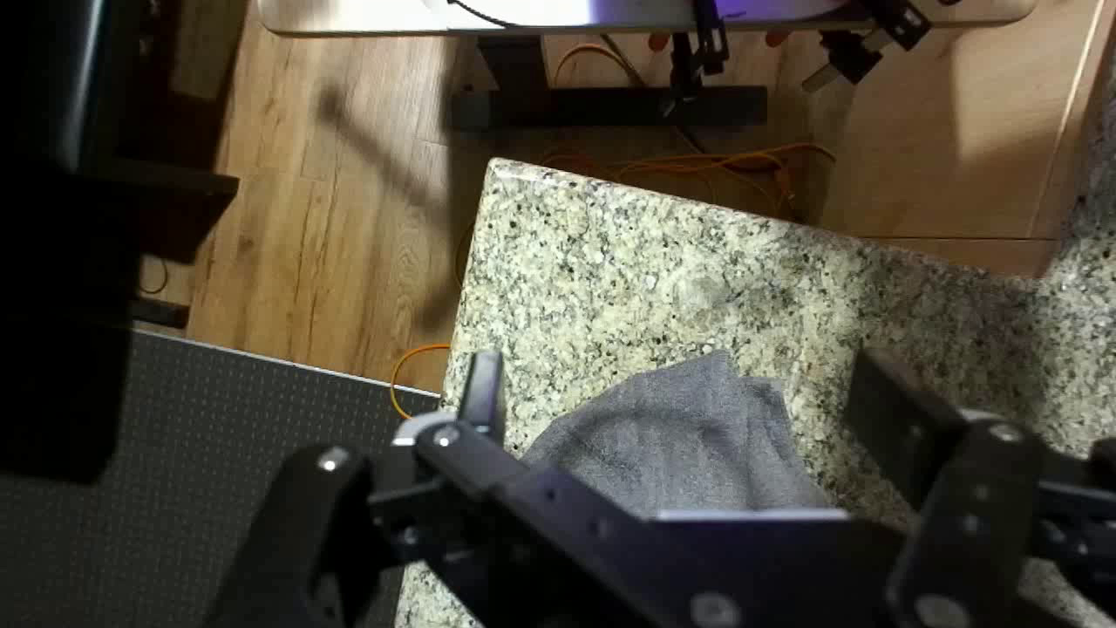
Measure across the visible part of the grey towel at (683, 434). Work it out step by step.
Real size ≈ 25.5 cm
Edge pixels: (533, 443), (790, 428)
Size in pixels = √((790 - 533)² + (443 - 428)²) = 257 px
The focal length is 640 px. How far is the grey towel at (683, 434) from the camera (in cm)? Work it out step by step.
Depth = focal length · real size / size in pixels = 640 · 25.5 / 257 = 63.5 cm
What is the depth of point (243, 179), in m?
1.479
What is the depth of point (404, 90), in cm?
145.6
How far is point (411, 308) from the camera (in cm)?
150.4
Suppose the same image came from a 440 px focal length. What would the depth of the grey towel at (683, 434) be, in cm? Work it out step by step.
Depth = focal length · real size / size in pixels = 440 · 25.5 / 257 = 43.7 cm
